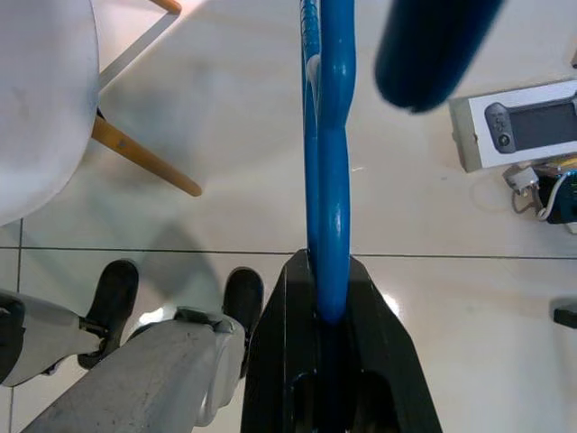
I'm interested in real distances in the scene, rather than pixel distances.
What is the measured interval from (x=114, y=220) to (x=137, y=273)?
4.17 inches

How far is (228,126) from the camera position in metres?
0.64

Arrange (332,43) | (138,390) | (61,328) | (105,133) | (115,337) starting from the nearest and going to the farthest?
(332,43), (138,390), (105,133), (61,328), (115,337)

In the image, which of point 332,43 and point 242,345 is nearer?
point 332,43

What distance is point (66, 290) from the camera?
649 mm

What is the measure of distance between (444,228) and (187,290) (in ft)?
1.54

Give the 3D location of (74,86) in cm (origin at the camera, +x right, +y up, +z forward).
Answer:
(-14.1, 8.3, 23.7)

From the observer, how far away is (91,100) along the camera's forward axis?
0.827 feet

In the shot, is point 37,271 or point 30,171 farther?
point 37,271

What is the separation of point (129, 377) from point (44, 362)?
316 millimetres

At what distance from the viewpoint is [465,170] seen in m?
0.64

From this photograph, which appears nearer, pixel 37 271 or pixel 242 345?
pixel 242 345

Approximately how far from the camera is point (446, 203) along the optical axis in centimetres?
63.4

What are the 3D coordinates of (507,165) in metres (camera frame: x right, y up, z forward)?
(0.385, 0.080, 0.626)

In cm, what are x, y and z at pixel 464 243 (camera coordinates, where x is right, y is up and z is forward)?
(31.3, -5.7, 63.3)

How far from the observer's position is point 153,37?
0.65 metres

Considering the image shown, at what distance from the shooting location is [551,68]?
0.64m

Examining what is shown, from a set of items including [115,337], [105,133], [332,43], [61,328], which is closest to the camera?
[332,43]

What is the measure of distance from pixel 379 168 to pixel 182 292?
1.363 feet

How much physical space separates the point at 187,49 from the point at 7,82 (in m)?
0.49

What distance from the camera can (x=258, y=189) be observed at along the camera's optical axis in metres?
0.64

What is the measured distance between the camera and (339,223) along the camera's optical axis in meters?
0.07
